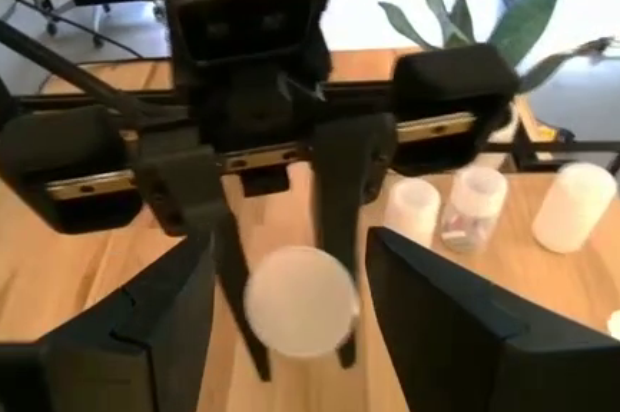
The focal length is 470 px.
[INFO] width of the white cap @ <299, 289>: 2.6 centimeters
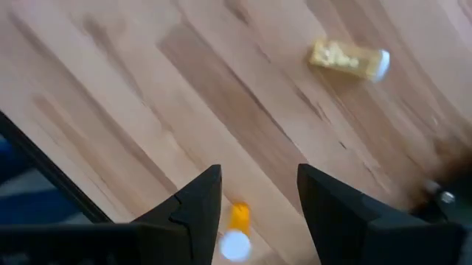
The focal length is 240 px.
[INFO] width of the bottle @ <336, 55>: 2.4 centimeters
